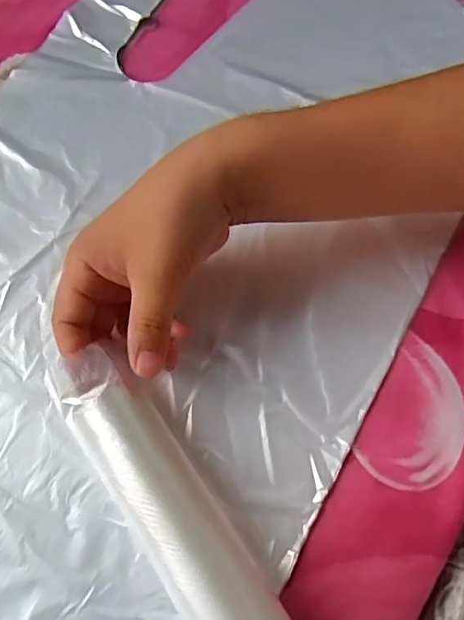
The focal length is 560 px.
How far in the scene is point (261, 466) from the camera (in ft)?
0.968

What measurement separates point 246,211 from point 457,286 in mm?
139

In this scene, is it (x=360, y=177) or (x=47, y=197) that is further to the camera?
(x=47, y=197)

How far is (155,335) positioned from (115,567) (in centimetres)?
11.7

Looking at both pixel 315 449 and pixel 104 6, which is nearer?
pixel 315 449

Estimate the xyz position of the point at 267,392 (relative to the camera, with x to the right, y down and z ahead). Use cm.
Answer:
(1.9, 4.5, 31.0)

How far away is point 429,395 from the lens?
1.038 feet

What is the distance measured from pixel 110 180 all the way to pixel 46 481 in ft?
0.600

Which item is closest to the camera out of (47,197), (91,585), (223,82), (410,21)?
(91,585)

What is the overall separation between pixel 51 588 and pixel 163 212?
0.189 meters

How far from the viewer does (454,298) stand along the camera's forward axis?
0.336 m

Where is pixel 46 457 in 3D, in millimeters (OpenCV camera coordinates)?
(-98, 77, 287)

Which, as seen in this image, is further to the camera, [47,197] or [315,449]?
[47,197]

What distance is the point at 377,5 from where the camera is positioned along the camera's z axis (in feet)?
1.363

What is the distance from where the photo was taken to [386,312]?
0.335 meters

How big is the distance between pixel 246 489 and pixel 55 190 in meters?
0.210

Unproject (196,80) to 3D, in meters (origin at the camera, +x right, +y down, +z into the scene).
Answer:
(-0.025, -0.155, 0.373)

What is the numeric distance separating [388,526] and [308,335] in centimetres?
10.6

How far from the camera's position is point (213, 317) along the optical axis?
1.050 ft

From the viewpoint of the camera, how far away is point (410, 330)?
329mm

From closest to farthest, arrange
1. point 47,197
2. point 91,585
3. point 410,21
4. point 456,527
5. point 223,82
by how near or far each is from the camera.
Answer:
point 91,585 < point 456,527 < point 47,197 < point 223,82 < point 410,21

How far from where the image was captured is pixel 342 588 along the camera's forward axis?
28.3cm

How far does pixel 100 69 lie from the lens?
374 mm
